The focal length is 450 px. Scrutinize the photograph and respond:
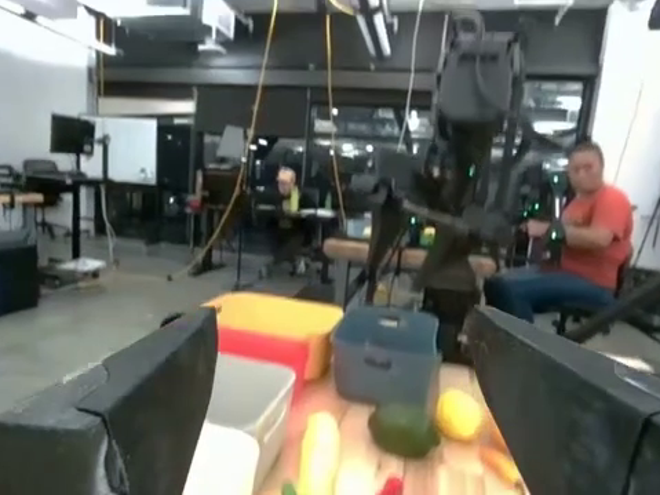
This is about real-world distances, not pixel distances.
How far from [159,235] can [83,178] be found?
46.92 inches

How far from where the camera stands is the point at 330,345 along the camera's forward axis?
0.644 metres

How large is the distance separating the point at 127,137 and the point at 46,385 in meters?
3.149

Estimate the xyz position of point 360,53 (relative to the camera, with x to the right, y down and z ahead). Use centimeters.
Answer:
(29.5, -196.0, 453.9)

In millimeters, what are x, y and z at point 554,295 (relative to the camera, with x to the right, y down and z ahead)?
(1141, 247, 2345)

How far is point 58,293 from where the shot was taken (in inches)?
150.71

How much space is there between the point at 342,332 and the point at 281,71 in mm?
4479

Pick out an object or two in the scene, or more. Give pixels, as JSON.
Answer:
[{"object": "orange shirt", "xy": [594, 218]}]

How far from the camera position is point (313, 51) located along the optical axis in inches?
180.86

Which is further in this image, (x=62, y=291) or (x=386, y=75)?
(x=386, y=75)

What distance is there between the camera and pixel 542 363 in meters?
0.081

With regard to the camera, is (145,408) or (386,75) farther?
(386,75)

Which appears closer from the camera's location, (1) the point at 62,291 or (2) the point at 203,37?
(1) the point at 62,291

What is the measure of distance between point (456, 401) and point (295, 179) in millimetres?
4089

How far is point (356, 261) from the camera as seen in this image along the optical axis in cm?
223.5

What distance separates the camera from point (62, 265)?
4214 millimetres

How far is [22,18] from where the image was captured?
4185 millimetres

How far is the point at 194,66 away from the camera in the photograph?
4773 millimetres
